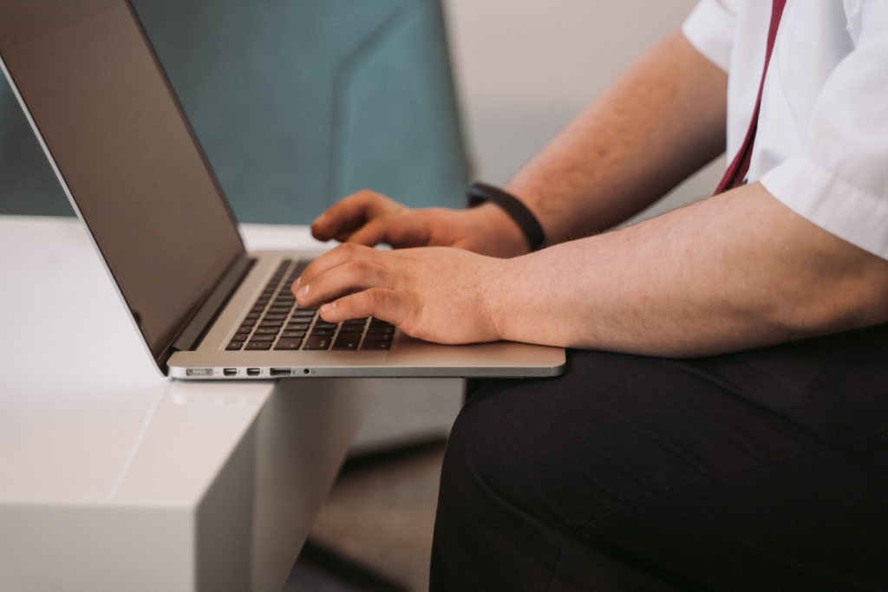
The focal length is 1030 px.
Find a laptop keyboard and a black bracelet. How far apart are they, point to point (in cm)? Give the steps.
Laptop keyboard: pixel (302, 323), depth ≈ 59.6 cm
Black bracelet: pixel (510, 210), depth ≈ 75.2 cm
Gap in the image plane ≈ 15.2 cm
Depth gap = 75.2 − 59.6 = 15.6 cm
Total distance = √(gap in the image plane² + depth gap²) = √(15.2² + 15.6²) = 21.8 cm
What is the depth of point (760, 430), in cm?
51.2
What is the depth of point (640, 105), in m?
0.766
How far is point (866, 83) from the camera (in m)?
0.496
